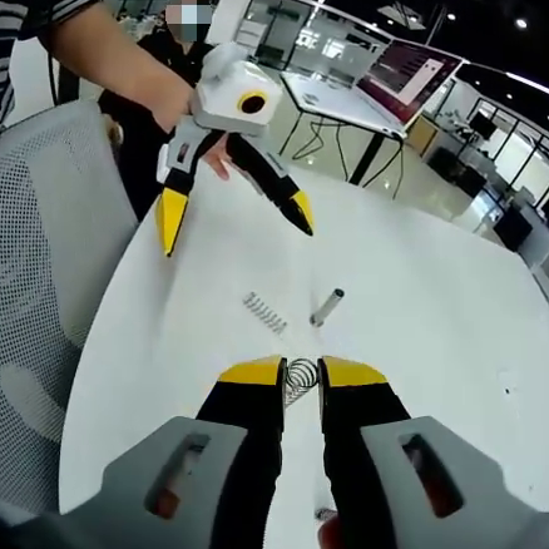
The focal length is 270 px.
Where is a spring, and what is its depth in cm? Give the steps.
Pixel: (252, 301)
Edge pixels: (246, 296), (283, 330)
Apparent size = sqrt((283 - 246)^2 + (330 - 296)^2) = 50 px
Actual size: about 5.6 cm
Depth = focal length * actual size / apparent size = 270 * 5.6 / 50 = 30.2 cm
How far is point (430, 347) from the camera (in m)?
0.338
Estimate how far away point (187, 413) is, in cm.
17.8
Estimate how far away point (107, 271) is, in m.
0.248
